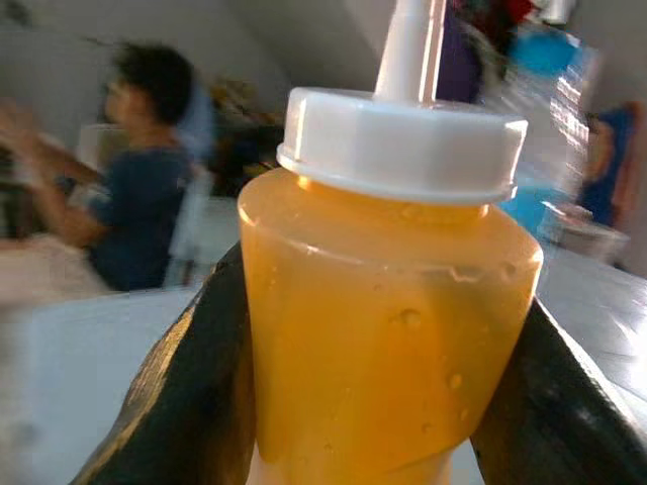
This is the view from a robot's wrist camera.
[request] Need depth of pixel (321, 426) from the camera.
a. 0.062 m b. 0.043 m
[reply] a.
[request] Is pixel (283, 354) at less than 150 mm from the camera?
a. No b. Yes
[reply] b.
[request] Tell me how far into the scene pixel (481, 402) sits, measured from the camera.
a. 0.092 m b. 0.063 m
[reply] b.
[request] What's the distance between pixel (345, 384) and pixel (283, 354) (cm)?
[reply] 1.0 cm
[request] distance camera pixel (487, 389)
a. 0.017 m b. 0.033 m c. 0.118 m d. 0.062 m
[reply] d.
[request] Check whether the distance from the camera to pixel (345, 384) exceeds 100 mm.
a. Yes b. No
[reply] b.
